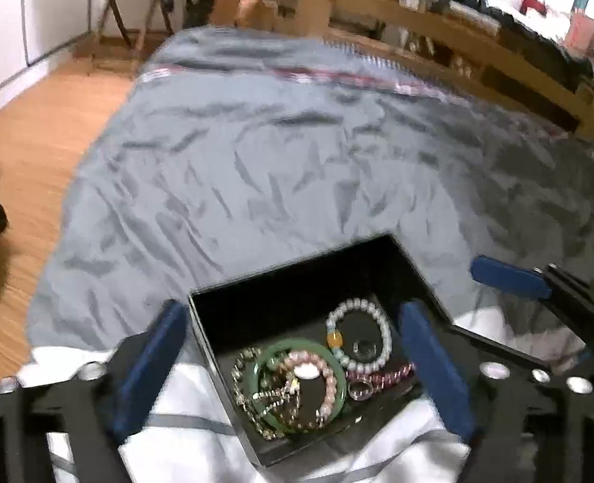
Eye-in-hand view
Could you check which is nearer to the camera, the point at x=99, y=116 or the box seen at x=280, y=294? box seen at x=280, y=294
What is the true 3D distance from the box seen at x=280, y=294 to the point at x=100, y=106 in cm? 161.4
the depth at the bed seen at x=300, y=167 in cm? 39.6
I need to know which is nearer the camera, the point at x=100, y=106 or the point at x=488, y=109. point at x=488, y=109
